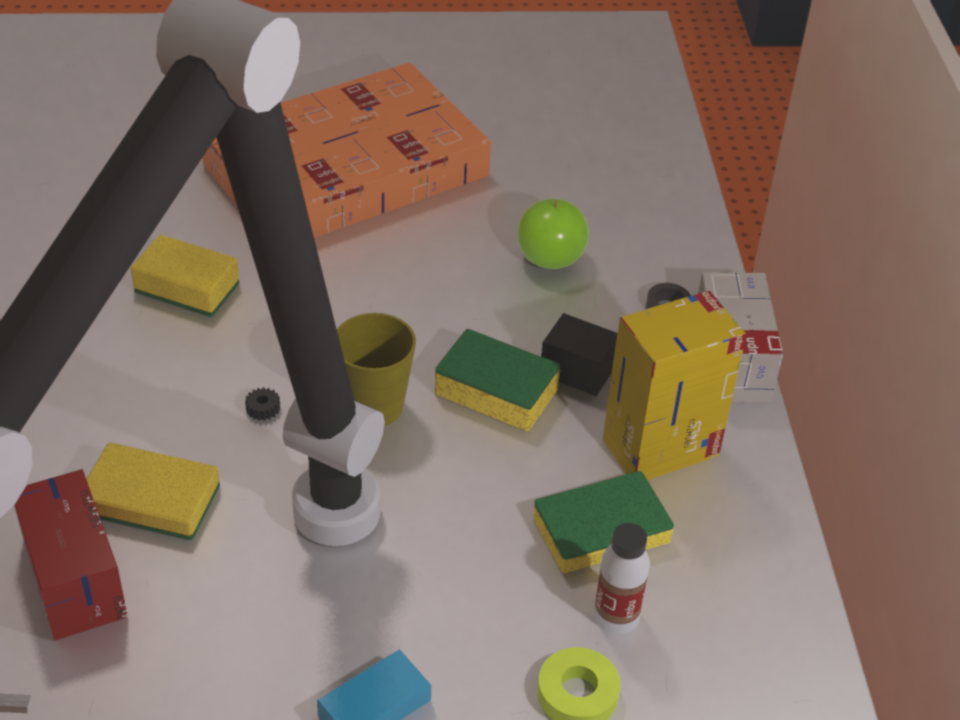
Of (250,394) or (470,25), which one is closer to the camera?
(250,394)

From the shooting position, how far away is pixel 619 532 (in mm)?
1319

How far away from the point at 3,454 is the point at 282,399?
2.105 ft

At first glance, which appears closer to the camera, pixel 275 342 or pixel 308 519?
pixel 308 519

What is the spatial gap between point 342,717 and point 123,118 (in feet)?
3.047

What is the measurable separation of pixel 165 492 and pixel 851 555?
99.9 centimetres

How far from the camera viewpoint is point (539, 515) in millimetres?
1451

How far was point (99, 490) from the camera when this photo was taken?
4.729ft

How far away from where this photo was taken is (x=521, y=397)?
153.6 cm

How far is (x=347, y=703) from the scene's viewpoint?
128.9 cm

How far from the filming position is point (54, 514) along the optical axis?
53.53 inches

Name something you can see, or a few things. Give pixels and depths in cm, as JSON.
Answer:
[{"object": "sponge", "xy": [595, 516], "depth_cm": 144.4}]

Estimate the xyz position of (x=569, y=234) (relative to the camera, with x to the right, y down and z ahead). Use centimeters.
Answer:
(9.9, -13.8, 168.6)

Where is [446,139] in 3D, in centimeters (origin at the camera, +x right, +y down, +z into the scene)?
(-4.0, -26.1, 181.4)

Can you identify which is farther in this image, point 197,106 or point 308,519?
point 308,519

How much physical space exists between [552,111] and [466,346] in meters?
0.490

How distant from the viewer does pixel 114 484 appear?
1447 mm

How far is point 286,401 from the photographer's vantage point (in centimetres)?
157.1
